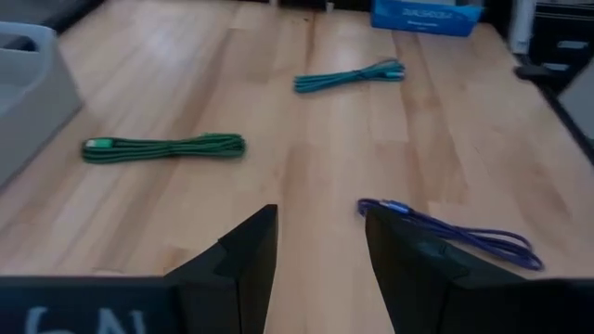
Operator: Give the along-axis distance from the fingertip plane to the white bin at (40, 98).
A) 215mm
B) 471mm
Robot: A
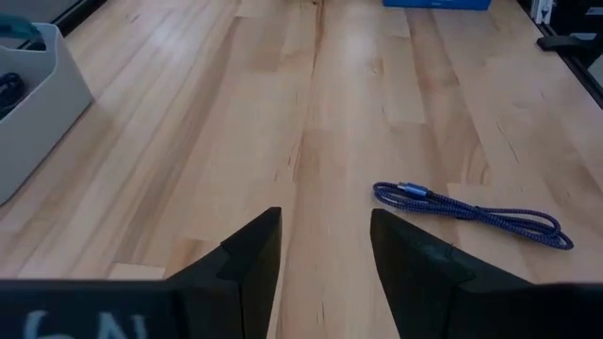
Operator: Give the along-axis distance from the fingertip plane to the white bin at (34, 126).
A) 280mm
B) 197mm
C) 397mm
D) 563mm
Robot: B
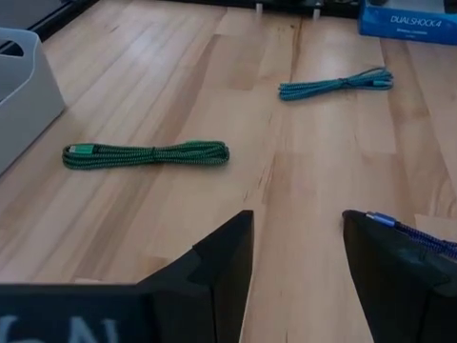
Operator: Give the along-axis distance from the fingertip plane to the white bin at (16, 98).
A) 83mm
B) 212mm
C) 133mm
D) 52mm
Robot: B
